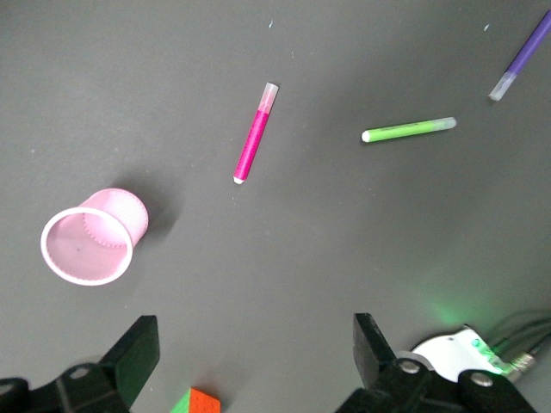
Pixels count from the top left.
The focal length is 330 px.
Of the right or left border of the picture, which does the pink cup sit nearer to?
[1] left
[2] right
1
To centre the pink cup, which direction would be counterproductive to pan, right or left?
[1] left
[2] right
2
